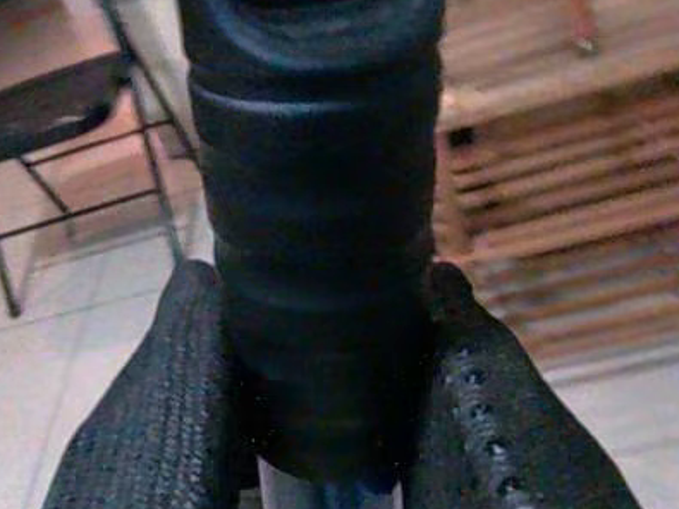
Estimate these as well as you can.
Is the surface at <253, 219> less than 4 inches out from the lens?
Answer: Yes
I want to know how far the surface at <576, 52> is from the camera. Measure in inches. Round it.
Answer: ~27 inches
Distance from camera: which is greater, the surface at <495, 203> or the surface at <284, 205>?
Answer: The surface at <495, 203>
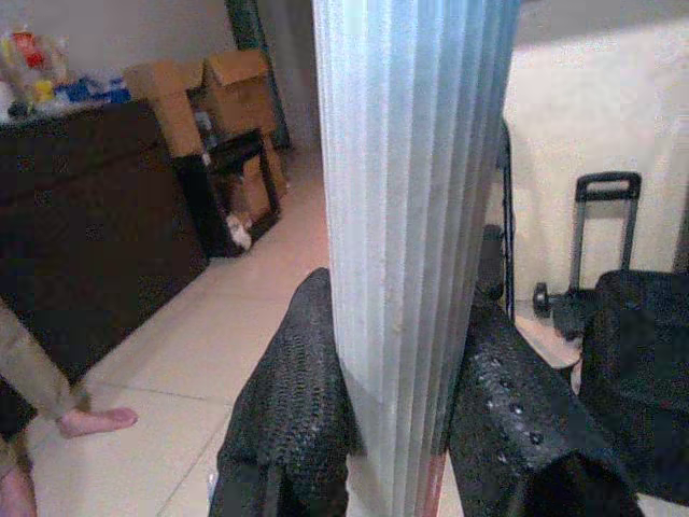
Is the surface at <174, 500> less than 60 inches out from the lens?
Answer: Yes
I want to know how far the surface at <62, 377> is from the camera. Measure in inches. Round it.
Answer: ~47 inches
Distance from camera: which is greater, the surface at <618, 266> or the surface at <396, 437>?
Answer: The surface at <618, 266>
